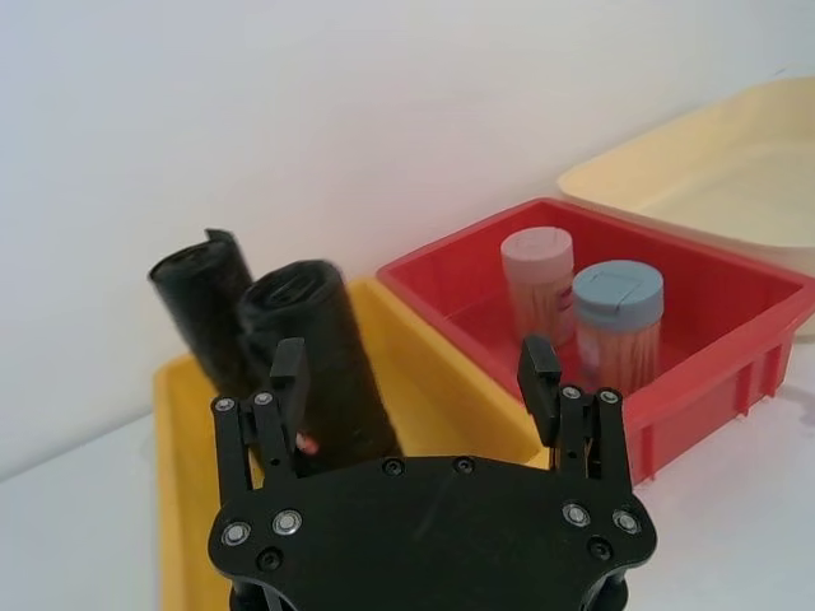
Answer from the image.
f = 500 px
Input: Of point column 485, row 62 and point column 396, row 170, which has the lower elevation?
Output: It's point column 396, row 170.
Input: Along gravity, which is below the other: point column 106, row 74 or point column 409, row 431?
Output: It's point column 409, row 431.
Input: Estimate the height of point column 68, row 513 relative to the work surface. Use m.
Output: It's 0.000 m up.
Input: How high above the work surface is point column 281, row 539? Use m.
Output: Its height is 0.179 m.
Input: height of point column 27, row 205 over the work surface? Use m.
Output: It's 0.194 m up.
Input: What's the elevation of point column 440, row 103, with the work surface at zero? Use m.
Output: It's 0.160 m up.
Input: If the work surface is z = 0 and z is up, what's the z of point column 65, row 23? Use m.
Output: It's 0.292 m up.
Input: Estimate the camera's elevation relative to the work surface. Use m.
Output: The camera is at 0.250 m.
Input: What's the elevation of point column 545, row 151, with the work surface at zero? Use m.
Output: Its height is 0.077 m.
